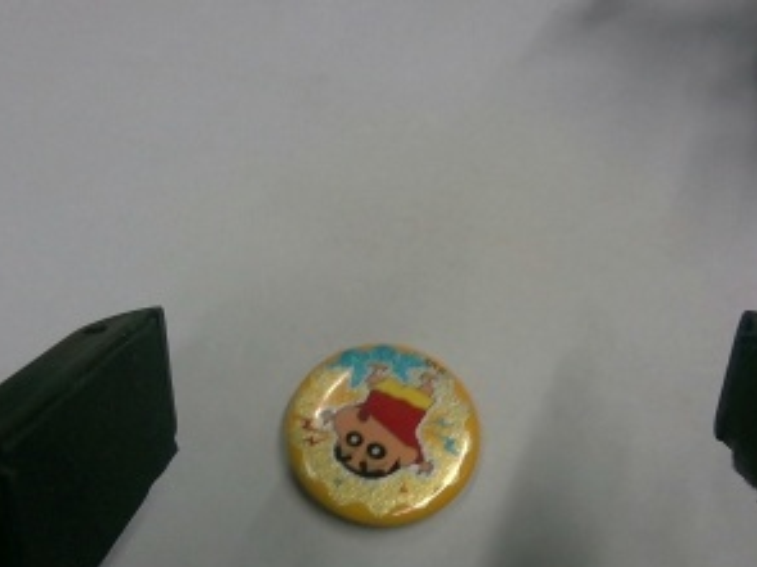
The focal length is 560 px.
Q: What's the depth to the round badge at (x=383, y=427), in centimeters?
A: 12.8 centimeters
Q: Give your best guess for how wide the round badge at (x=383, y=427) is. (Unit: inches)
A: 1.7 inches
